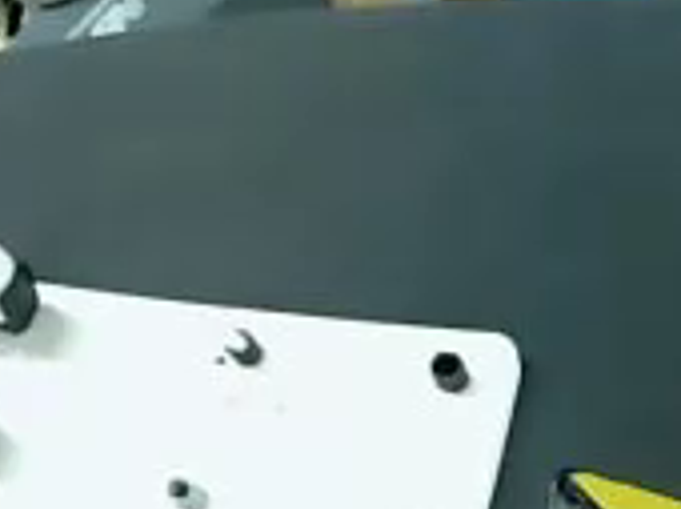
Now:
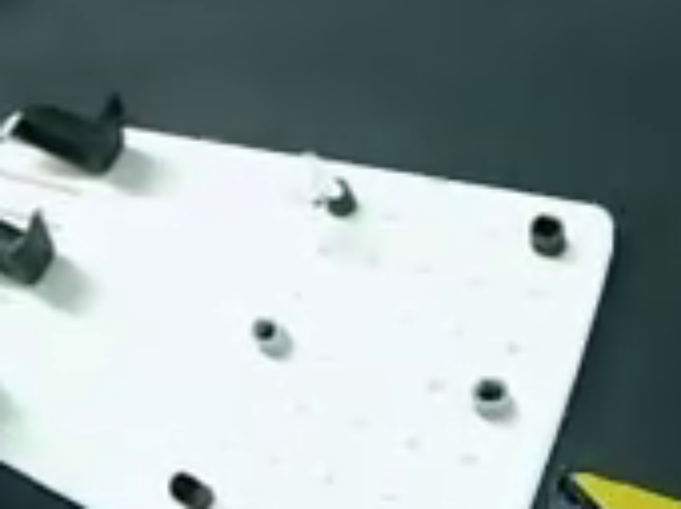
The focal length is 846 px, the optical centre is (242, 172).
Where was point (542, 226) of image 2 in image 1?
[443, 363]
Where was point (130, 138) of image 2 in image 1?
[44, 294]
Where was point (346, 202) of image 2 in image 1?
[251, 352]
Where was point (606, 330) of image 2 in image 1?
[518, 458]
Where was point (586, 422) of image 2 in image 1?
out of view
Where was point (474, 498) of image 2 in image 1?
out of view
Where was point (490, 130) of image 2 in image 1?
[399, 263]
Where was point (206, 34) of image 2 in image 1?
[122, 173]
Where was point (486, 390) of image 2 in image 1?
out of view
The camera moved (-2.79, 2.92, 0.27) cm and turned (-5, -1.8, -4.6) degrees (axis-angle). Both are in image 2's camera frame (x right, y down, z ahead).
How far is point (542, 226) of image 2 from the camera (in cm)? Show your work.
Same point in image 1: (443, 363)
Lens distortion: too large to triangulate
Depth ≈ 26.9 cm
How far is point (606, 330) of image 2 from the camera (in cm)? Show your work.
Same point in image 1: (518, 458)
Lens distortion: too large to triangulate
Depth ≈ 25.3 cm
